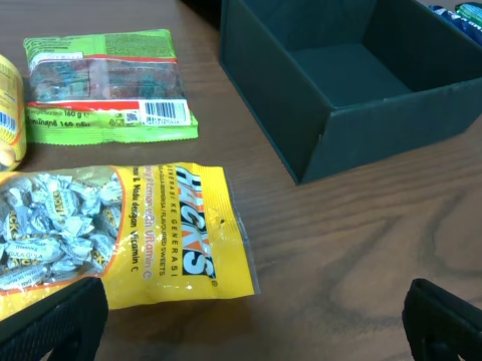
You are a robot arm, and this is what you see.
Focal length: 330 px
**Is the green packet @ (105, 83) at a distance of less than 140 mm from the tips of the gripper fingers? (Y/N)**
N

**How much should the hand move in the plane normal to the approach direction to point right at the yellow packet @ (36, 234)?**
left: 122 mm, then down: 35 mm

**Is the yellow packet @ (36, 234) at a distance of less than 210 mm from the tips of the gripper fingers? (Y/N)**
Y

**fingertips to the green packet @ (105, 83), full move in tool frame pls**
left: 123 mm, then up: 26 mm, then forward: 209 mm

